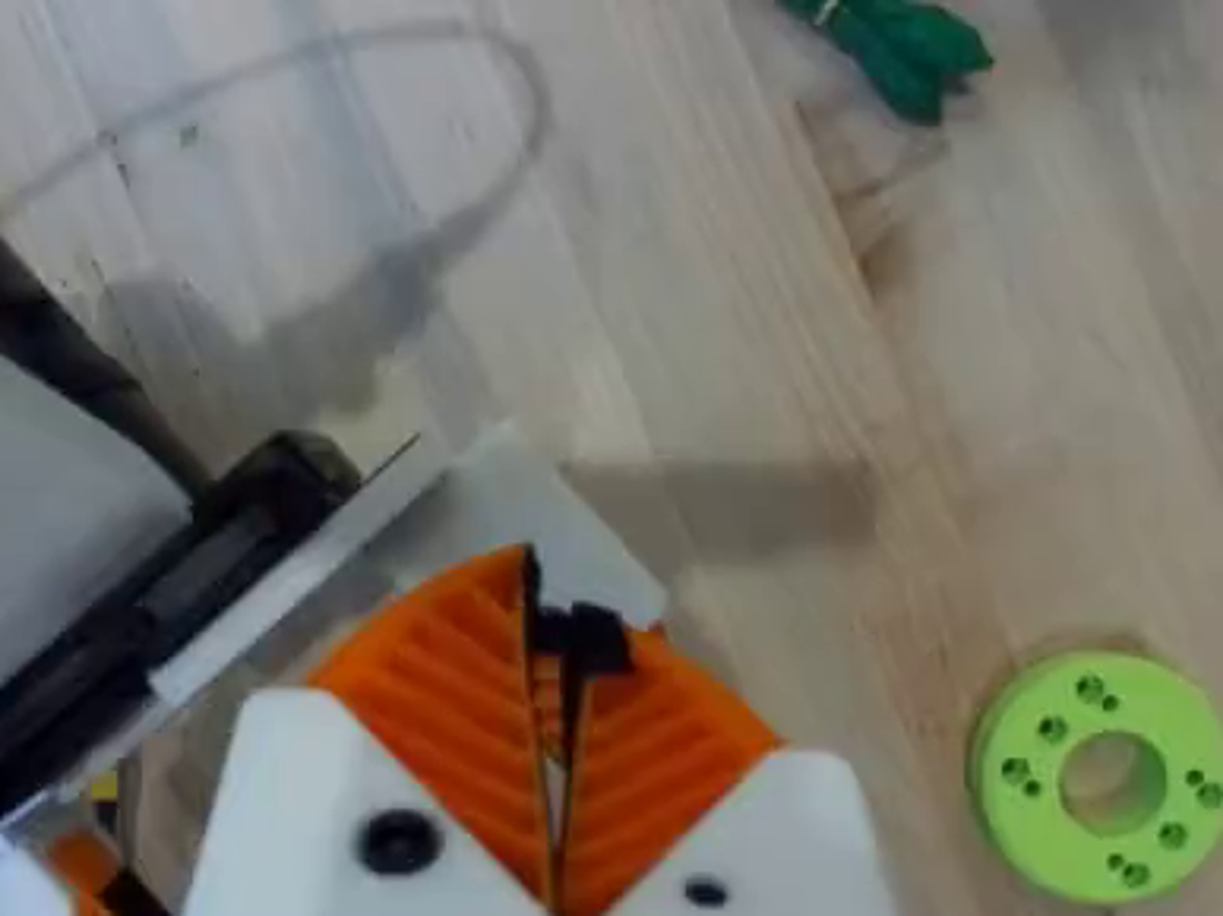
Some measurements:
distance camera to the bright green disc (centimetres) = 40.2
the bright green disc width (centimetres) = 9.1
